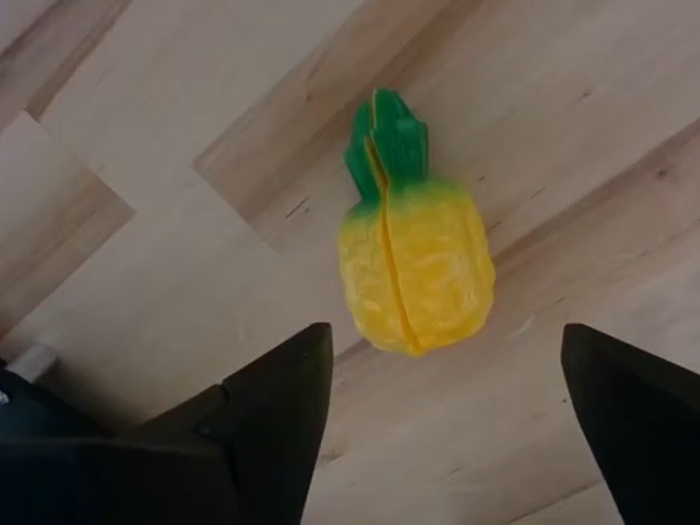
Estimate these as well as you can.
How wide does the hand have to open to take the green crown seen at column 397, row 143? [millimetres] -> 25 millimetres
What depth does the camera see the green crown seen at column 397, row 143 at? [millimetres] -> 134 millimetres
